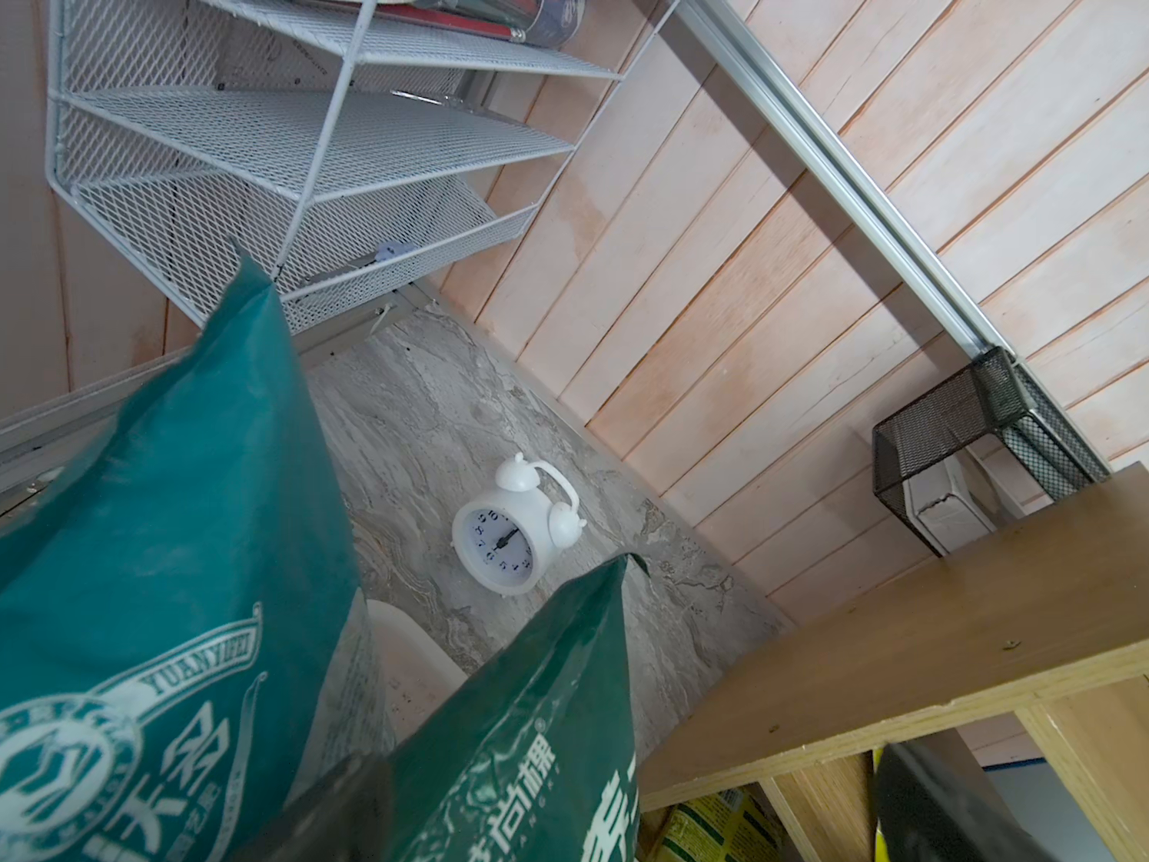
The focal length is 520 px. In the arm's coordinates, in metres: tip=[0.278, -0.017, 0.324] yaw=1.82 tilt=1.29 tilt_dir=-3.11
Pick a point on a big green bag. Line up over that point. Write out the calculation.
Big green bag: pixel (147, 640)
Spot straight below the gripper: (537, 803)
Offset right in the image ~ -0.083 m
Offset up in the image ~ 0.019 m
Image right, in the arm's axes = (cos(yaw), sin(yaw)) = (cos(1.82), sin(1.82)) = (-0.247, 0.969)
Image up, in the arm's axes = (-sin(yaw), cos(yaw)) = (-0.969, -0.247)
Move = offset right * image right + offset up * image up = -0.083 * (-0.247, 0.969) + 0.019 * (-0.969, -0.247) = (0.002, -0.085) m
New position = tip + move = (0.278, -0.017) + (0.002, -0.085) = (0.280, -0.102) m
Length of the move = sqrt(0.002**2 + (-0.085)**2) = 0.085 m
Lined up to begin with (within 0.02 m)? 0.085 >= 0.02, so no
